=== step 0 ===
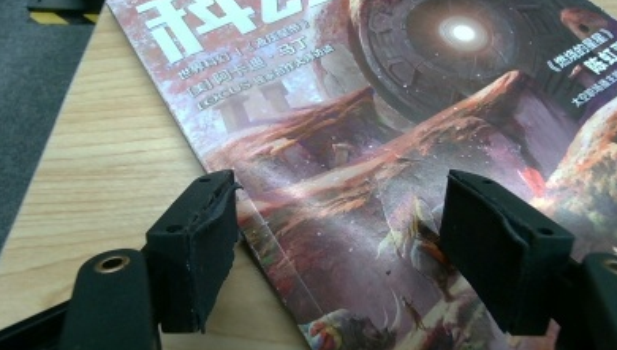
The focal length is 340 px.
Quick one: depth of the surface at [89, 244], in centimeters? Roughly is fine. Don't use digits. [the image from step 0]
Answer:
Eleven centimetres
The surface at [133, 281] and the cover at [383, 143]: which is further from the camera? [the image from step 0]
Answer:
The cover at [383, 143]
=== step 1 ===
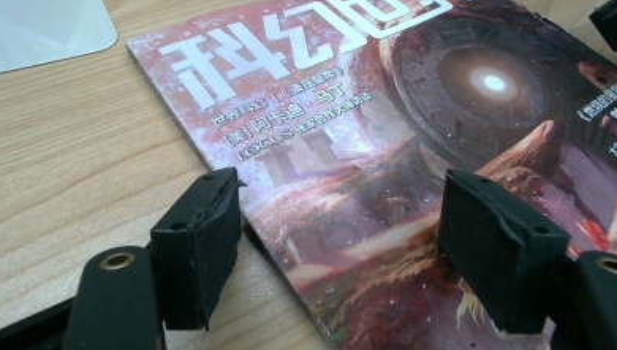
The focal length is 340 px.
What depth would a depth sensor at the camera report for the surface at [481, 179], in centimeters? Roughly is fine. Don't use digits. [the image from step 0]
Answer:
Nine centimetres
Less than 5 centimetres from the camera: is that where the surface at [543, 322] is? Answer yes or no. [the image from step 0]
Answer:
No
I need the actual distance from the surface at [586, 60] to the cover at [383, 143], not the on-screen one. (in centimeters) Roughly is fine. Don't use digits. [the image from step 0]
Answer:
Eleven centimetres
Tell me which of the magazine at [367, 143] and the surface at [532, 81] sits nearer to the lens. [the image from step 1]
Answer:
The magazine at [367, 143]
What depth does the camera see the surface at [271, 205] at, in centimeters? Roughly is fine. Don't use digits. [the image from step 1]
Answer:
Eleven centimetres
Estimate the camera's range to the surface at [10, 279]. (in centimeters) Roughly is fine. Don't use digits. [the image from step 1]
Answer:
Nine centimetres
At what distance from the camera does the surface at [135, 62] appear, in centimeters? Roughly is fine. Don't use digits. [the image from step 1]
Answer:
Fourteen centimetres
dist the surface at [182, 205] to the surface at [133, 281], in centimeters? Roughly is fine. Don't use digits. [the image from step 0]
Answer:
Two centimetres
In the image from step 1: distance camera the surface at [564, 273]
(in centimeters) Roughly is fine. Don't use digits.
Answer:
Six centimetres
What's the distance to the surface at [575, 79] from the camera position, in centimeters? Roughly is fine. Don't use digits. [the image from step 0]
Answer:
Fourteen centimetres
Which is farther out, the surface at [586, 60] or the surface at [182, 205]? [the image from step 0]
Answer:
The surface at [586, 60]
